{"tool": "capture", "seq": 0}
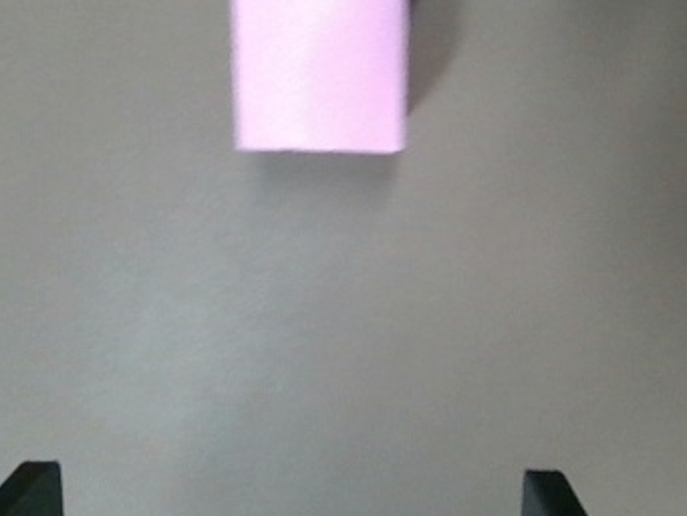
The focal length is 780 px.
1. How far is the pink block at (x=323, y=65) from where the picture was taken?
Estimated at 27.2 cm.
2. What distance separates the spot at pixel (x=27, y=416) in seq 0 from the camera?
It's about 41.1 cm away.
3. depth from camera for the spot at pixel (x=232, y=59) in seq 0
Somewhere near 33.7 cm.
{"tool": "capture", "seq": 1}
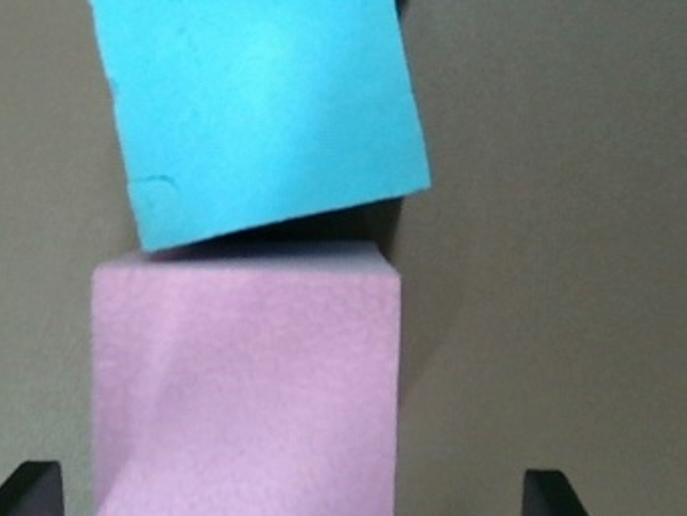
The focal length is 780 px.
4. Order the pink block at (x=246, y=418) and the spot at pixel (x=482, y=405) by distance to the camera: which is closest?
The pink block at (x=246, y=418), it seems.
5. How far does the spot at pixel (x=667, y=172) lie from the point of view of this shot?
It's about 21.3 cm away.
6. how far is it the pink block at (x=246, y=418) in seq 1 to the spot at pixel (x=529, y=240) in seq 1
approx 9.9 cm
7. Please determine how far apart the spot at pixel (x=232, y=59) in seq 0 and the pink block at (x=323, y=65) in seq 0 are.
Approximately 8.0 cm.
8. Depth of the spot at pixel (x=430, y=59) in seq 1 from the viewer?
Around 20.8 cm.
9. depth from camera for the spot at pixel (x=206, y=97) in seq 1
15.1 cm or so.
